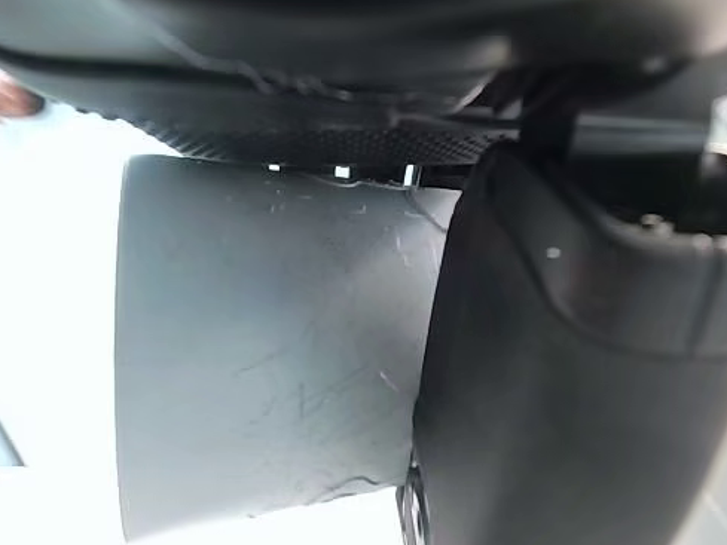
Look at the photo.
Query: Going by depth from the camera, is the surface at column 253, row 337 the nearer one relative to the surface at column 535, row 404?
[a] No [b] Yes
Result: a
Query: Going by depth from the camera, is the surface at column 678, row 58 the nearer one relative to the surface at column 460, row 529?
[a] Yes [b] No
Result: a
Query: What's the range from the camera to the surface at column 171, row 162?
[a] 8.2 centimetres [b] 5.3 centimetres
Result: a
Query: how far away is the surface at column 388, row 364 from the camera in this shot
[a] 12.4 centimetres [b] 18.2 centimetres [c] 5.7 centimetres [d] 8.4 centimetres
Result: d
Query: At what distance from the camera does the surface at column 381, row 486 appear?
[a] 2.9 centimetres [b] 8.2 centimetres [c] 1.8 centimetres [d] 4.9 centimetres
Result: b
Query: Not the pixel distance, the real one: how far is the surface at column 535, row 404 from the surface at column 388, row 364?
[a] 1.0 centimetres [b] 3.3 centimetres [c] 5.8 centimetres [d] 1.9 centimetres
Result: b
